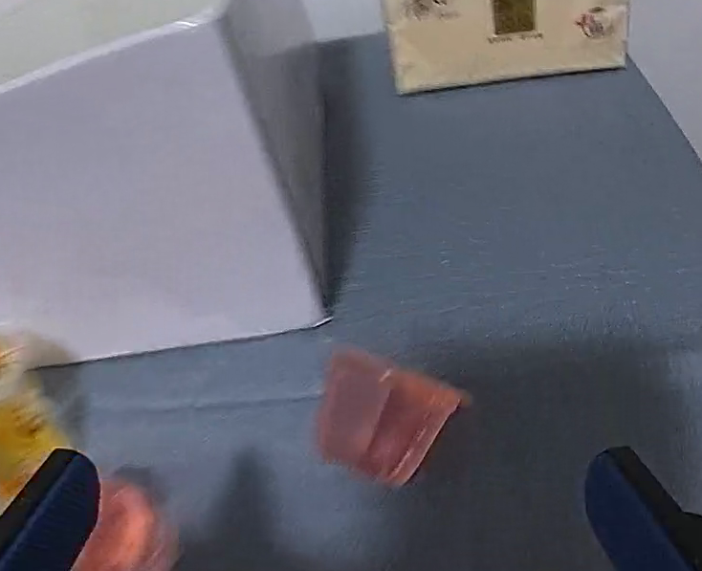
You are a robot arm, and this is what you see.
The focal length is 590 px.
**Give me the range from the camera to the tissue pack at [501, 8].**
10.6 in.

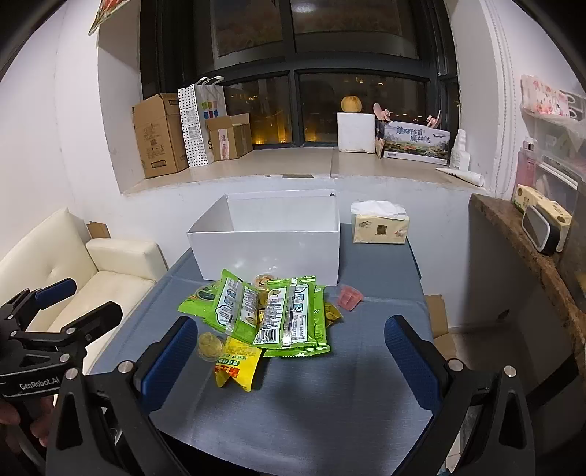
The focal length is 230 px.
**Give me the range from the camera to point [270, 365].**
11.6 in.

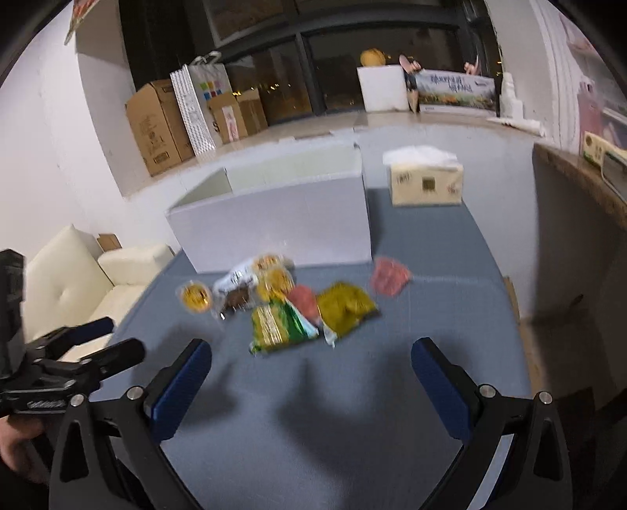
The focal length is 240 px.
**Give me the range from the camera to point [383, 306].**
9.7 in.

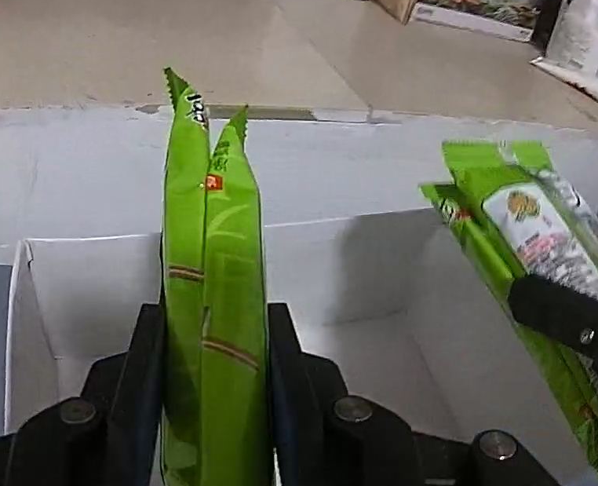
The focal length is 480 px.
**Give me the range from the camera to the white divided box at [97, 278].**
10.2 in.

